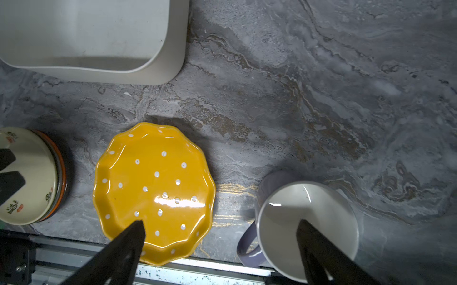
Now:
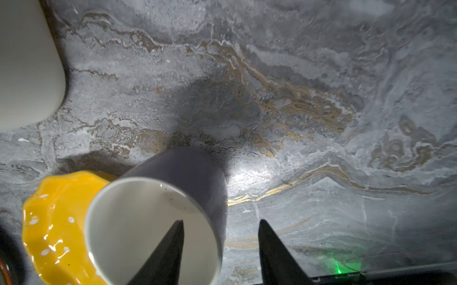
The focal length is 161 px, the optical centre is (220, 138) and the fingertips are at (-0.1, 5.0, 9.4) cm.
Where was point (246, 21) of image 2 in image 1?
[309, 71]
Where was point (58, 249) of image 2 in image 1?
[113, 183]
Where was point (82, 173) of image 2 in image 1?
[172, 128]
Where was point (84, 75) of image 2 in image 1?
[193, 68]
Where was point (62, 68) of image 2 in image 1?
[183, 59]
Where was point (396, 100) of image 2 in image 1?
[395, 149]
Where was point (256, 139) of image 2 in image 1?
[296, 146]
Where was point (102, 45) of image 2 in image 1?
[213, 54]
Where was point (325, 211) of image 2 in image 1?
[334, 216]
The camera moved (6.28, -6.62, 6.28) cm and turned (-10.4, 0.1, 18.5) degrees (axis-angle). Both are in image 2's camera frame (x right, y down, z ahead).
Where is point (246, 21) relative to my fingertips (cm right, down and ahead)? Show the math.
Match in image 1: (309, 71)
Lens distortion: small, but non-square pixels can throw off triangulation
Estimated depth ~ 14.1 cm
Right of the camera ~ 2.3 cm
Down from the camera ~ -9.7 cm
From the fingertips = (right, down, depth) - fingertips = (2.3, -9.7, 14.1) - (-0.1, 5.0, 9.4) = (2.4, -14.7, 4.7) cm
If I closed now, would that point be between the fingertips? no
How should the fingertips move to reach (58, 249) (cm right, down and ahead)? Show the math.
Match in image 1: (113, 183)
Lens distortion: small
Corrected for the turn = (113, 183) rotated by (10.4, -0.1, -18.5) degrees = (132, 183)
Disparity in x = 132 - 58 = 74 px
Pixels from centre = 132 - 220 = -88 px
Depth = (focal length * move right - pixels from centre * move ahead) / disparity = (161 * 6.28 - (-88) * 6.28) / 74 = (1011.08 - (-552.64)) / 74 = 1563.72 / 74 = 21.1 cm
Right of the camera ~ -21.3 cm
Down from the camera ~ 13.8 cm
From the fingertips = (right, down, depth) - fingertips = (-21.3, 13.8, 21.1) - (-0.1, 5.0, 9.4) = (-21.2, 8.8, 11.7) cm
If I closed now, would that point be between the fingertips? no
